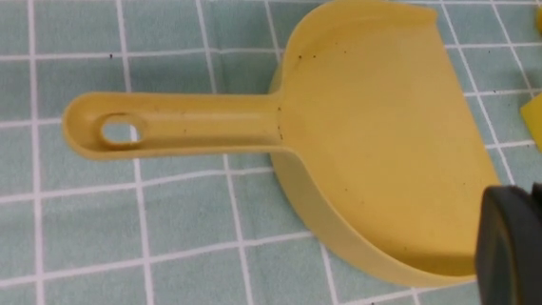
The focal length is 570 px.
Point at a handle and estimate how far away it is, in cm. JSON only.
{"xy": [176, 124], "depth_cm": 29.9}
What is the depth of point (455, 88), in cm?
46.4
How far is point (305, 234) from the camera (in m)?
0.358
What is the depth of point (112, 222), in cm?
32.5
